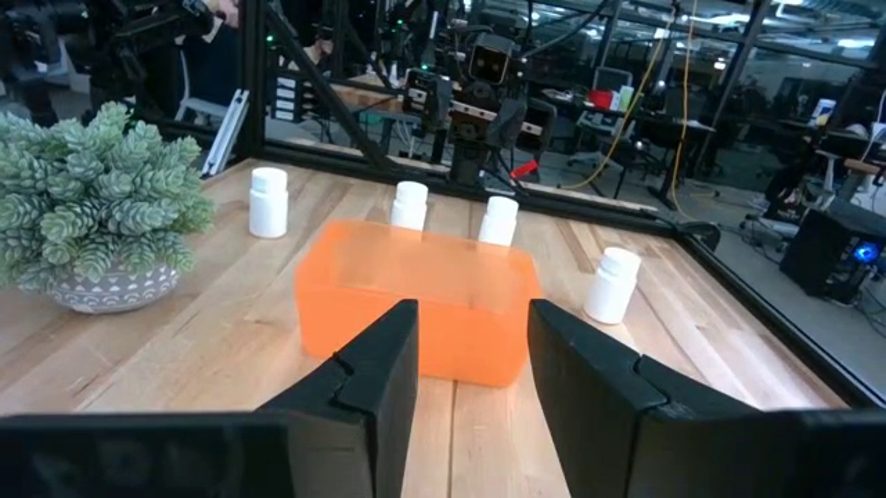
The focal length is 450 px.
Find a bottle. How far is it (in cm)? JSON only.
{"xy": [269, 195], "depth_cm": 48.6}
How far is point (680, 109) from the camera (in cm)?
353.9
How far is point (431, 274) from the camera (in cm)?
42.0
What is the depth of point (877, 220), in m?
2.62
